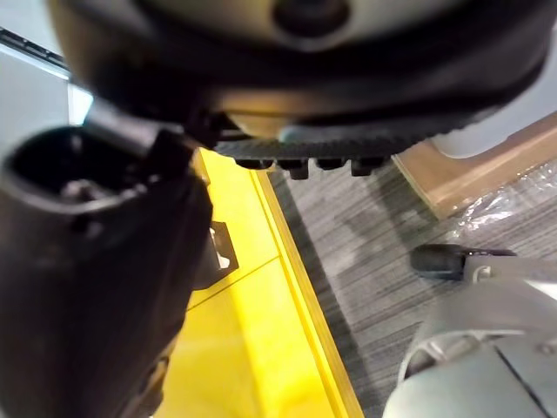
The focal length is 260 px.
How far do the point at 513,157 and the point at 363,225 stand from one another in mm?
340

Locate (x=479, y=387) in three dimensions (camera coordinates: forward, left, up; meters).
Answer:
(0.115, -0.086, -0.076)

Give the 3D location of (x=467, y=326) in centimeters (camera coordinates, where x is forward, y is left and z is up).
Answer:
(14.2, -9.9, -6.0)

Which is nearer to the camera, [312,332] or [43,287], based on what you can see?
[43,287]

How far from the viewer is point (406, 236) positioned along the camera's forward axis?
61.8 centimetres

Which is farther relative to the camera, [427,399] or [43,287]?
[427,399]

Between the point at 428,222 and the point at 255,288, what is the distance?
410 millimetres

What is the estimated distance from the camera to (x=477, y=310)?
0.157m

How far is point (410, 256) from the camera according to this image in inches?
23.93

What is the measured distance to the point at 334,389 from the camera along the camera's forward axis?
0.465 m

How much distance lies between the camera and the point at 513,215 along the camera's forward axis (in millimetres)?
515

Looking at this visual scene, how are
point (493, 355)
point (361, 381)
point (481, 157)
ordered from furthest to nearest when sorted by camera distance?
point (361, 381), point (481, 157), point (493, 355)

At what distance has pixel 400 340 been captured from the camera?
60.1 cm

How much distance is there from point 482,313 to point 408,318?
1.671 ft

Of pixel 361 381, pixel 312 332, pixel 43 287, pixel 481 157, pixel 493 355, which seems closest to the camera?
pixel 43 287

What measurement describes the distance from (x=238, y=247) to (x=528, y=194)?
0.587 meters

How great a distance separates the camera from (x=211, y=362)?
578 mm

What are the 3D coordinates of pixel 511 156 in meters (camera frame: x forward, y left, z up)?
(0.377, -0.327, 0.084)

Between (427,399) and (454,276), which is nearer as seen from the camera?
(427,399)

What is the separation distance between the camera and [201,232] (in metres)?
0.061

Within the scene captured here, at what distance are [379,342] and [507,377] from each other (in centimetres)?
57.8

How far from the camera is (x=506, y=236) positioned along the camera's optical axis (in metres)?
0.519

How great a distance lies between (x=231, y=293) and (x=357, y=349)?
0.342 meters
